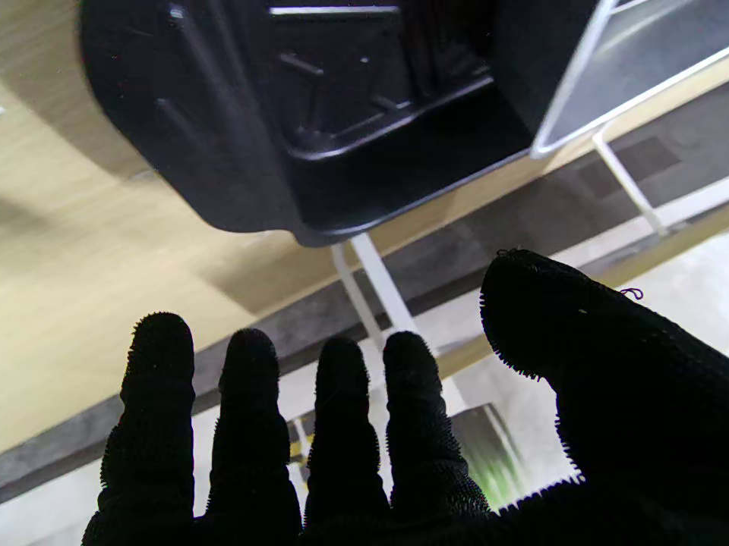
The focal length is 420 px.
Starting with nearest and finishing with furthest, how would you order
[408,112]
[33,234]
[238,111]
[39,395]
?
1. [238,111]
2. [33,234]
3. [408,112]
4. [39,395]

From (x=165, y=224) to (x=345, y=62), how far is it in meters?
0.15

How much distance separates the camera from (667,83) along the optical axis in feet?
0.84

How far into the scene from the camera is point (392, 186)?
272 millimetres

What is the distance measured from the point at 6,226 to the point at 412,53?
0.751 feet

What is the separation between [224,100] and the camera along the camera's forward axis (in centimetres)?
11.9

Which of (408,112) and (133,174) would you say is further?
(408,112)

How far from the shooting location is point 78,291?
0.935 feet

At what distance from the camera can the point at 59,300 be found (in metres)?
0.28

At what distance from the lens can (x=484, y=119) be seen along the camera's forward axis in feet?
0.91

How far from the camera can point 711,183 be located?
1.864 ft

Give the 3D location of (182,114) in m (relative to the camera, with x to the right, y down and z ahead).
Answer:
(-0.052, -0.045, 0.117)

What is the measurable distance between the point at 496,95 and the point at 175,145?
0.23 meters

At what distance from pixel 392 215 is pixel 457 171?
0.05 metres

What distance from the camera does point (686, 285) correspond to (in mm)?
525

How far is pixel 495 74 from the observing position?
0.836ft

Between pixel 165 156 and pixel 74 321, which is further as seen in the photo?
pixel 74 321

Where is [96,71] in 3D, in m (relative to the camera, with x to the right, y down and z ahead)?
(-0.063, -0.047, 0.095)

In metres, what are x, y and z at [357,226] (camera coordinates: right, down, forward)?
(-0.005, -0.029, 0.263)

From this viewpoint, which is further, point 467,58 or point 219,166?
point 467,58

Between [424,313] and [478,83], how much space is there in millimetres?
318

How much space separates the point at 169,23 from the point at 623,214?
23.52 inches

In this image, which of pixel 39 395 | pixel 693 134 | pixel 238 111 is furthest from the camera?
pixel 693 134
